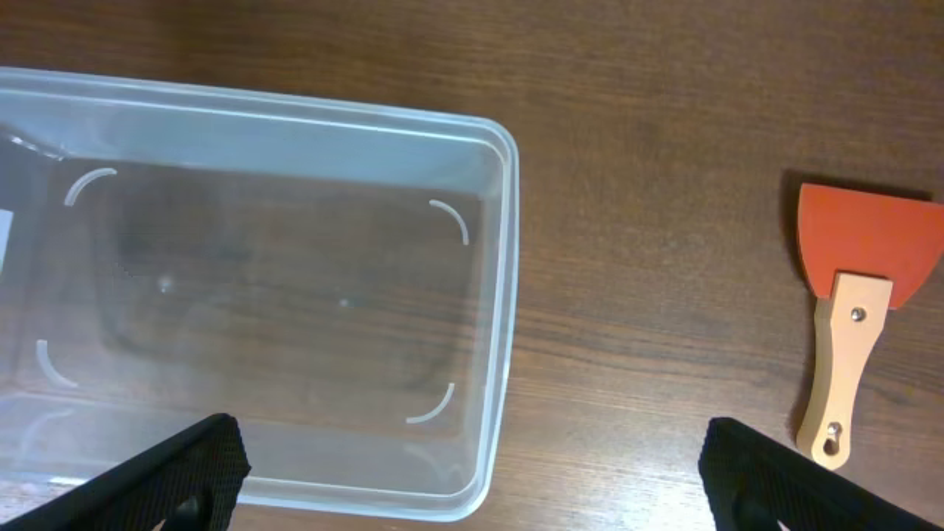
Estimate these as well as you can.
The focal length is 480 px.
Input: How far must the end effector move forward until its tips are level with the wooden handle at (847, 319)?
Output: Measured along the approach axis, the fingertips are short of the wooden handle at (847, 319) by 7.6 in.
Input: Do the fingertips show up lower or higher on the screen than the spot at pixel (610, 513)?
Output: The fingertips are higher in the shot.
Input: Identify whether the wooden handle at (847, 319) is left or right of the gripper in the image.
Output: Relative to my fingers, the wooden handle at (847, 319) is on my right.
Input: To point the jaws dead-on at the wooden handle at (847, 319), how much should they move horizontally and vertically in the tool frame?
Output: In the tool frame, pointing the fingers straight at the wooden handle at (847, 319) calls for a shift of 9.5 in right and 3.4 in down.
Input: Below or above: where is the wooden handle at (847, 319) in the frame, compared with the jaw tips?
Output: The wooden handle at (847, 319) appears above the jaw tips in the frame.
